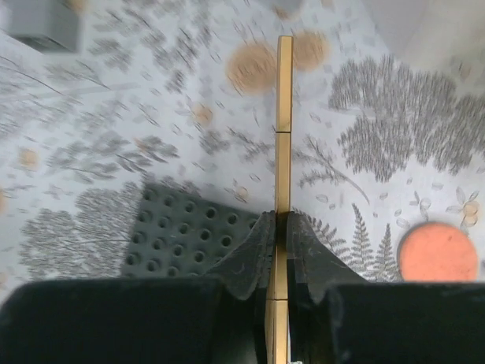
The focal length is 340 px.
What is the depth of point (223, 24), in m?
0.258
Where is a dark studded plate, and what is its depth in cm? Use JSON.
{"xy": [184, 237], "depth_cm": 24.3}
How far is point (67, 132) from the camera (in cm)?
26.4
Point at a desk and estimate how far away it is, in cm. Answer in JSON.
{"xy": [98, 143], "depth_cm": 26.2}
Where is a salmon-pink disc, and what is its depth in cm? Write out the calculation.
Pixel: (438, 252)
Opposite edges: (397, 252), (475, 252)
Size in pixels = 475 - 397 = 78 px
True size ~ 5.3 cm
Depth = focal length * true size / size in pixels = 340 * 5.3 / 78 = 23.1 cm
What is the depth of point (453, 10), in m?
0.245
